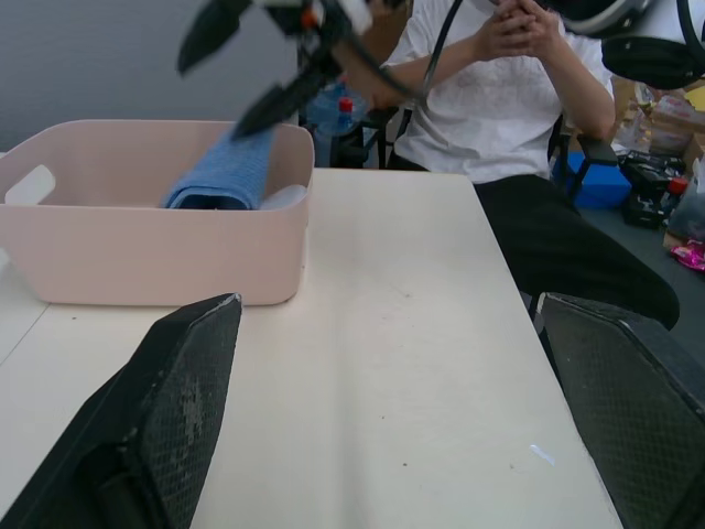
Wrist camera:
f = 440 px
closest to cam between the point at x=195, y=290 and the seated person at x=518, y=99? point at x=195, y=290
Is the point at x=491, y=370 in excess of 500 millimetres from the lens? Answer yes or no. no
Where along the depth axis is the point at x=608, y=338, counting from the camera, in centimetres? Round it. 7
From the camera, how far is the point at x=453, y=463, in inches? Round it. 10
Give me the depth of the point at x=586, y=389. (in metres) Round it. 0.08
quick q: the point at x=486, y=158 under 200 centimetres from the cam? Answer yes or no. yes
